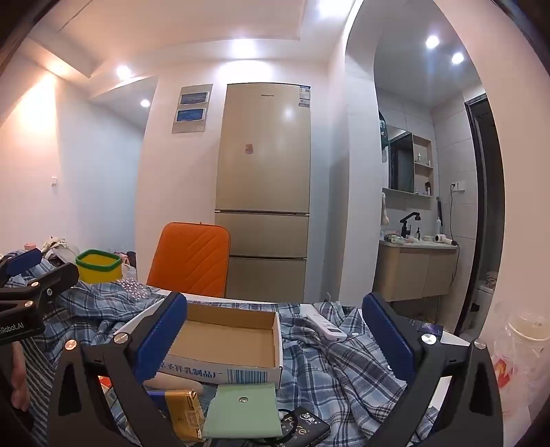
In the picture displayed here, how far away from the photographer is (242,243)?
45.43 inches

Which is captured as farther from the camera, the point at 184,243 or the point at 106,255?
the point at 184,243

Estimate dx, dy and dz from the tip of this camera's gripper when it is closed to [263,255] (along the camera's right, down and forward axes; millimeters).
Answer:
(-62, 94, 1033)

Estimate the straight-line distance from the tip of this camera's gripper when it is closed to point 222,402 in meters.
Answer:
0.161

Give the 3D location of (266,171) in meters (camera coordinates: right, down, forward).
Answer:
(-0.046, -0.329, 1.126)

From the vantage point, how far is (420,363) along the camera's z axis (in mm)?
48

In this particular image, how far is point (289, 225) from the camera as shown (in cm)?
115.3

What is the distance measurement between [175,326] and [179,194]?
1760 mm

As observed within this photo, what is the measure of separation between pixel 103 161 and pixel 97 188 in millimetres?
409

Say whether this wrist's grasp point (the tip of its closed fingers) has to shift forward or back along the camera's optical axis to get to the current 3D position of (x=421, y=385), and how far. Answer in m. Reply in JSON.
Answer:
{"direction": "back", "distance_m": 0.091}

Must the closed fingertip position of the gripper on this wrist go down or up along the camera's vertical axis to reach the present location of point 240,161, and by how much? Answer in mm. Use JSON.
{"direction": "up", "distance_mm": 425}

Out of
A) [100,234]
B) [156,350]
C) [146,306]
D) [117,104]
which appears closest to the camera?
[156,350]

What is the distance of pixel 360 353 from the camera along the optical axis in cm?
25.3

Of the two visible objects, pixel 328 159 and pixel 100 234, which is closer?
pixel 328 159

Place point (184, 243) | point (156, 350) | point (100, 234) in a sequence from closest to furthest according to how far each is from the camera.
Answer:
point (156, 350), point (184, 243), point (100, 234)

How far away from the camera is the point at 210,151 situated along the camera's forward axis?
160.6 centimetres

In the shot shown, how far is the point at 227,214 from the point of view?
1.139m

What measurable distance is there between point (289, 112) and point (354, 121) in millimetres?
446

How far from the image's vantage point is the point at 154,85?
5.498 feet

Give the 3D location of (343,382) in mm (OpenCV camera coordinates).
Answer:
(94, 205, 222)

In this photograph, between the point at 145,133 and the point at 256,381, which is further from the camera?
the point at 145,133

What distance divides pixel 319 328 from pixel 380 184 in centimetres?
115.5

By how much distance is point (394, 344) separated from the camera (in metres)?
0.064

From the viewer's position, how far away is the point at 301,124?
1109 mm

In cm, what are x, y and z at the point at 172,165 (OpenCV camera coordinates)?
(-88.9, -57.7, 160.9)

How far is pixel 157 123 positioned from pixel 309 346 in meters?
2.089

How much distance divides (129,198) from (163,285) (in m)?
2.908
